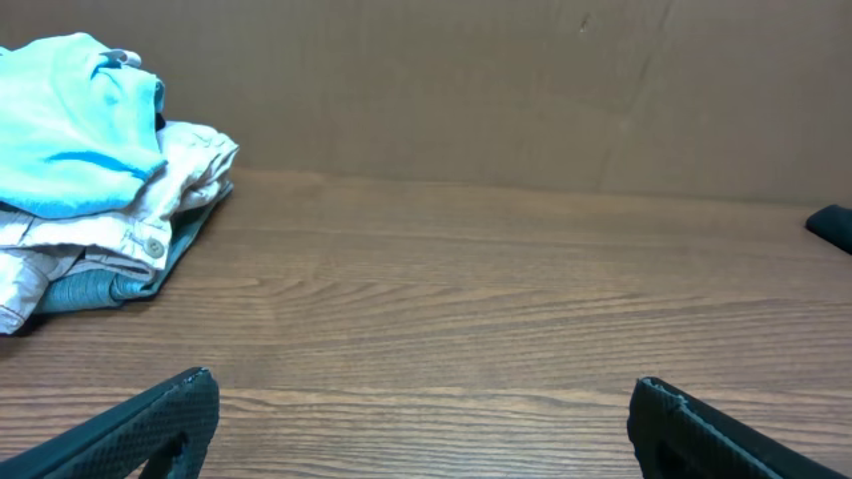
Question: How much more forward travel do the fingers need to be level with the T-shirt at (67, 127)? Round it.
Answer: 0.24 meters

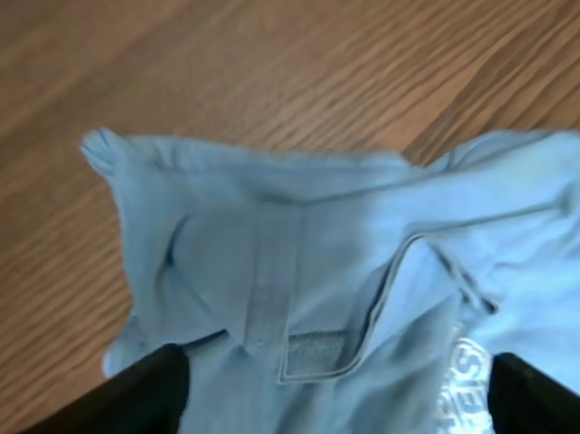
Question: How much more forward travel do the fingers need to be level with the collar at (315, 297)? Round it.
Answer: 0.06 meters

